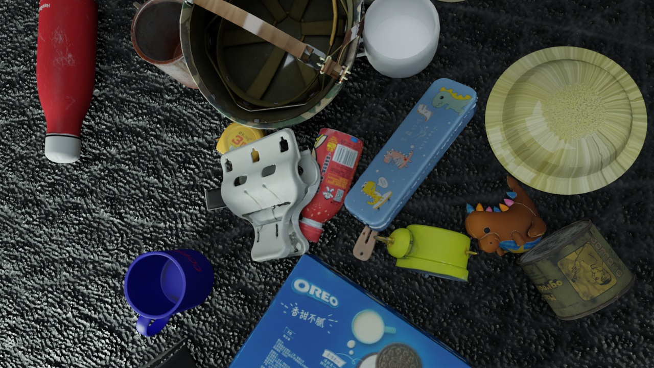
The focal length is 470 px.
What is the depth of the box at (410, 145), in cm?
56.4
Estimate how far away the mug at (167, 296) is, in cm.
59.4
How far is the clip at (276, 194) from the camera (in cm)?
56.4
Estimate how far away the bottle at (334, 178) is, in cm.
58.5
